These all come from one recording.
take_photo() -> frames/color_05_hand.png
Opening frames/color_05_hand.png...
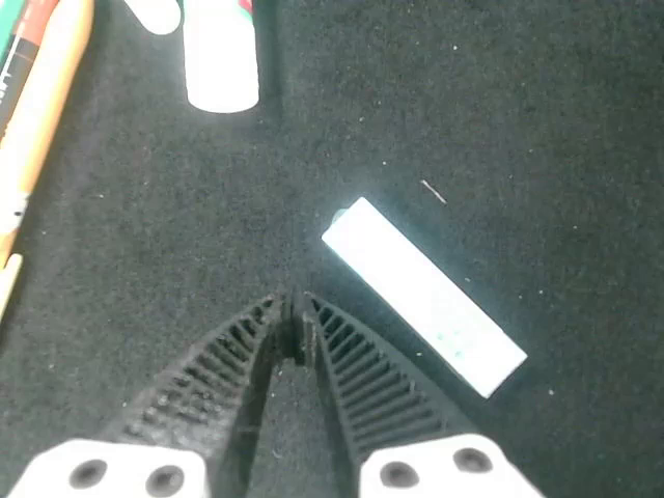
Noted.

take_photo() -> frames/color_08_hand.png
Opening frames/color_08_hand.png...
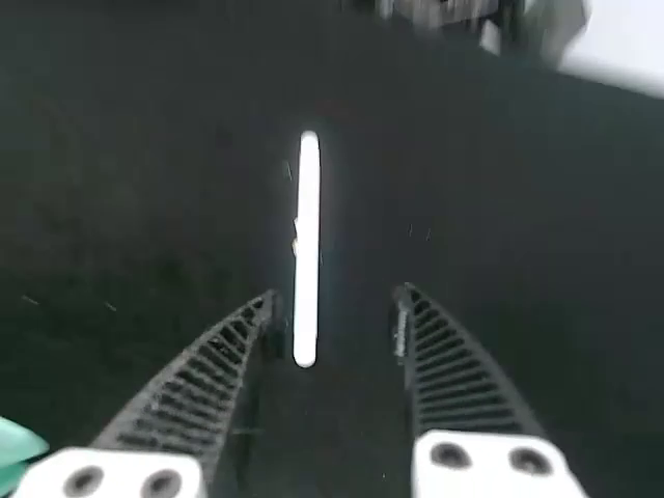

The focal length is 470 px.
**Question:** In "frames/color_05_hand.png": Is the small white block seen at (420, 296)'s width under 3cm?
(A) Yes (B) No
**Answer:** (A) Yes

